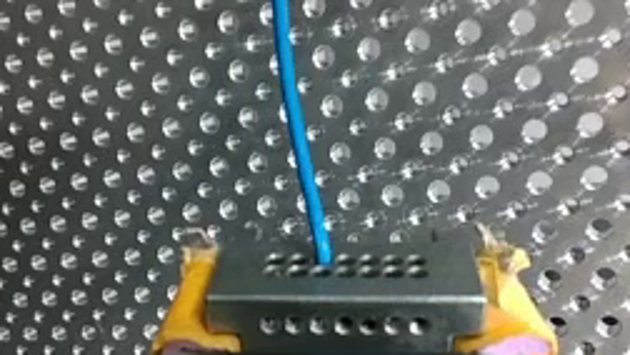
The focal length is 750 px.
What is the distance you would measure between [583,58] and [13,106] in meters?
0.270

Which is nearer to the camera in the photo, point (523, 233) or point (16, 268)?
point (523, 233)

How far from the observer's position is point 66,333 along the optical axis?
41.2cm

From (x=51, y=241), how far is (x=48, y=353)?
68 mm

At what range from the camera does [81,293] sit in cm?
40.0

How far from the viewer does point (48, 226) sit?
1.296ft

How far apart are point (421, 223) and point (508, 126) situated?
0.177ft

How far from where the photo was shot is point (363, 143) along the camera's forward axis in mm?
314

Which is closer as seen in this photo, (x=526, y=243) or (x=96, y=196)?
(x=526, y=243)

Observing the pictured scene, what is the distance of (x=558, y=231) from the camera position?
11.38 inches

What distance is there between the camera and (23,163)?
39.3 centimetres

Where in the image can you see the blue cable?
(296, 111)

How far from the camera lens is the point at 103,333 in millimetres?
398

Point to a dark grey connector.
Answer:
(338, 321)

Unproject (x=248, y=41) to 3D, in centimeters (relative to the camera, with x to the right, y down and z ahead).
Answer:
(-2.8, -5.7, 32.7)

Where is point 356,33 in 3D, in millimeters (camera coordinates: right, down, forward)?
(17, -57, 306)

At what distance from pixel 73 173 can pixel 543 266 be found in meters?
0.230

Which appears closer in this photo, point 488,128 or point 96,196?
point 488,128

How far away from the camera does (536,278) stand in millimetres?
296
